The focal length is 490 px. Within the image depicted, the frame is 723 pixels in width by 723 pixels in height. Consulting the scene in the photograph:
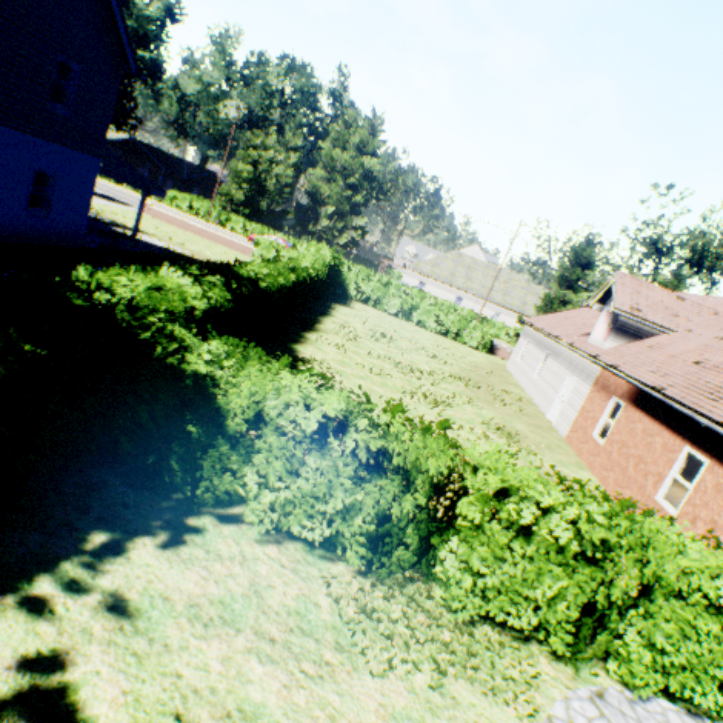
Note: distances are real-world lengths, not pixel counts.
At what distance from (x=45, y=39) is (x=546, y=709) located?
794 inches

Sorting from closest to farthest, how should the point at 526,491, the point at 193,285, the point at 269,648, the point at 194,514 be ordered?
the point at 269,648, the point at 526,491, the point at 194,514, the point at 193,285

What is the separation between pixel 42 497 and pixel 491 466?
5.63 m

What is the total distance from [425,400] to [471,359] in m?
15.2

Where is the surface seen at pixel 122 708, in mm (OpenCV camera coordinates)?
(-1997, 2904, 4051)

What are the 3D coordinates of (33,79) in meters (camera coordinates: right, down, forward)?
(-9.82, -8.42, 15.03)

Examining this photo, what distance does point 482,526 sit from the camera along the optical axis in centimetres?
633

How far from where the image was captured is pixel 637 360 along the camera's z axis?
57.0 feet

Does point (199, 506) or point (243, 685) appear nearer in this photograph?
point (243, 685)

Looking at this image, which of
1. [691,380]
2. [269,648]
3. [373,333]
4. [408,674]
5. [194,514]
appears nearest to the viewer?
[269,648]

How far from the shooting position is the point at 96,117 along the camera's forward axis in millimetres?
18005

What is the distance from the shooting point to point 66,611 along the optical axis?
470 centimetres

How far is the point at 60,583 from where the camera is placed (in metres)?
4.97

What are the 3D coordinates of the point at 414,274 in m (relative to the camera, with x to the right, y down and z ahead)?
(6.72, -10.86, 62.33)

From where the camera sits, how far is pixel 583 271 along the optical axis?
3464 centimetres

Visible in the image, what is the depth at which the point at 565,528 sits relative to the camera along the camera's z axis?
6.69 meters

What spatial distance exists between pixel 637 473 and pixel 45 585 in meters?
14.3

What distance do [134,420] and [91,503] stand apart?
1163 mm

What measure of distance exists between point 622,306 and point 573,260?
53.8ft

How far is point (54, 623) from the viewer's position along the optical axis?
14.9ft

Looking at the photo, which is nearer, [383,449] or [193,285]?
[383,449]

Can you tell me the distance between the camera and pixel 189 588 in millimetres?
5521

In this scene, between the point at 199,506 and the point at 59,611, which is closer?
the point at 59,611
